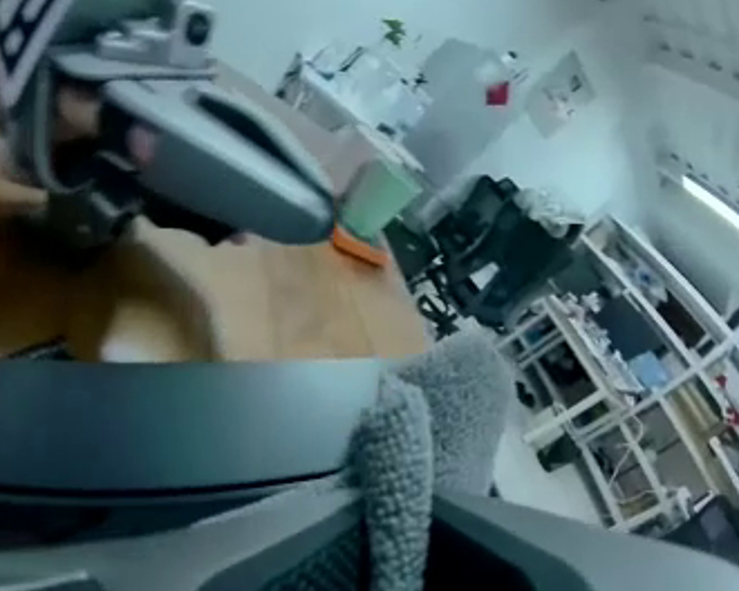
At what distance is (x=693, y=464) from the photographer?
1834 millimetres

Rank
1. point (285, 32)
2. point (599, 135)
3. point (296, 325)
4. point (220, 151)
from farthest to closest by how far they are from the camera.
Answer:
1. point (599, 135)
2. point (285, 32)
3. point (296, 325)
4. point (220, 151)

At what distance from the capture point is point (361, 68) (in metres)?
1.414

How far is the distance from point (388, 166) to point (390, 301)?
0.169 m

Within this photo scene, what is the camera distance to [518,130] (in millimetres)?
2316

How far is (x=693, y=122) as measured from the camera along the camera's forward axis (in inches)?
75.29

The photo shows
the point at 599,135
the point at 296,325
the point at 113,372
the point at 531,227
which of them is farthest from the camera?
the point at 599,135

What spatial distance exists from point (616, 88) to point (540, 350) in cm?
240.3

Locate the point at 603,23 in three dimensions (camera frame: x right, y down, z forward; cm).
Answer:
(166.7, -205.9, 178.1)

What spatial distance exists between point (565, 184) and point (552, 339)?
4.660 ft

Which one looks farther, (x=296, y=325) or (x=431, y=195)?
(x=431, y=195)

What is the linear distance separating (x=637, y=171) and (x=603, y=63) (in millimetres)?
1153

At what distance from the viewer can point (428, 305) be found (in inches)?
90.85

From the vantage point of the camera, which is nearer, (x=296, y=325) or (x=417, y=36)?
(x=296, y=325)

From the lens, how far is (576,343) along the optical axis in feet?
7.155

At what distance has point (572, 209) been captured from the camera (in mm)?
1392

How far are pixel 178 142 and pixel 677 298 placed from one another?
12.310ft

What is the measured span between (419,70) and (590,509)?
358.9 cm

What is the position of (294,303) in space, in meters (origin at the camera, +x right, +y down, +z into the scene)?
(-0.063, 0.006, 0.282)

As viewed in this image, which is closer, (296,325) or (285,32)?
(296,325)

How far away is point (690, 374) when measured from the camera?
6.385ft

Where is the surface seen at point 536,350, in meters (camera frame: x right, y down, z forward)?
(1.577, 0.514, 2.937)

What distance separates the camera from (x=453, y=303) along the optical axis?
196.9 cm
